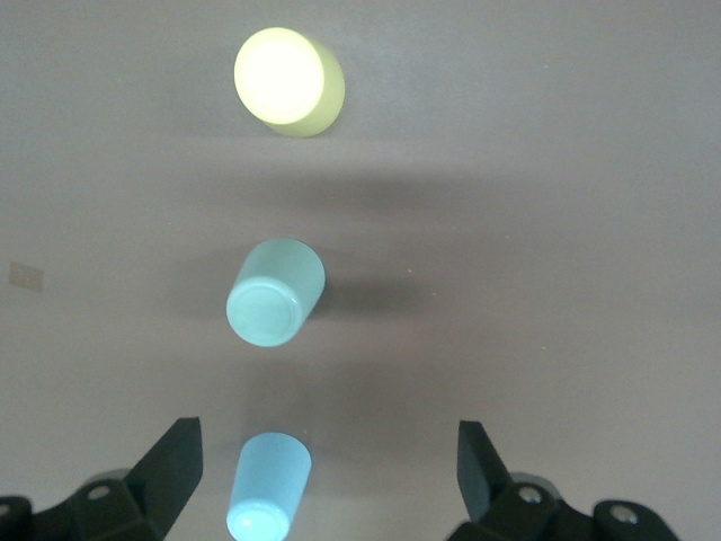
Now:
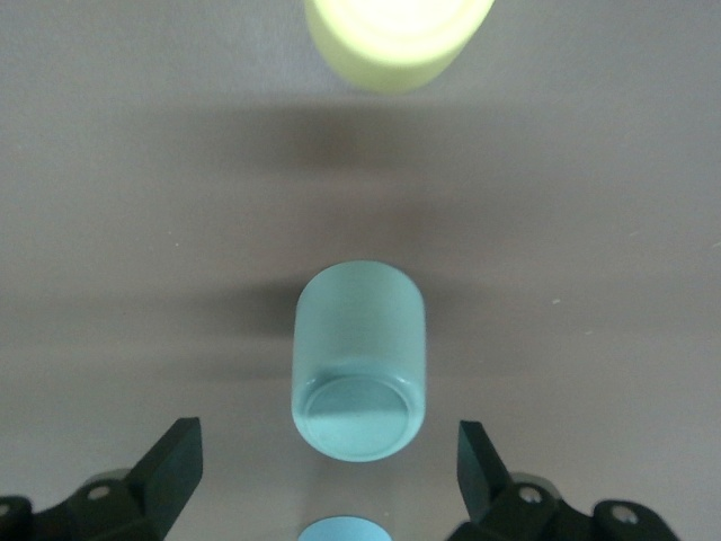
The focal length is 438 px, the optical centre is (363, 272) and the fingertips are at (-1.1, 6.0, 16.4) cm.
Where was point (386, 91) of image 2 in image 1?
[296, 136]
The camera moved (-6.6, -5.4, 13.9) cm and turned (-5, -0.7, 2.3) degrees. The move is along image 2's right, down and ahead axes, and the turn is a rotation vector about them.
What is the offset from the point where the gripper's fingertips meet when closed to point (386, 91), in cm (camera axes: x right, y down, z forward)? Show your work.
Match in image 1: (296, 136)
Lens distortion: small
Without the rotation = (296, 136) rotated by (5, 0.7, -2.3) degrees = (293, 96)
Shift in x = 293 - 386 = -93 px
Pixels from centre = 293 - 363 = -70 px
Depth = (focal length * move right - pixels from centre * move ahead) / shift = (438 * (-6.6) - (-70) * 13.9) / (-93) = (-2890.8 - (-973)) / (-93) = -1917.8 / (-93) = 20.6 cm
Right of the camera = (x - centre x) * depth / focal length = (386 - 363) * 20.6 / 438 = 1.1 cm
Down from the camera = (y - centre y) * depth / focal length = (91 - 272) * 20.6 / 438 = -8.5 cm
Offset = (right, down, depth) - fingertips = (1.1, -8.5, 20.6) - (-1.1, 6.0, 16.4) = (2.2, -14.5, 4.2) cm
Would closing now pinch that exact spot? no
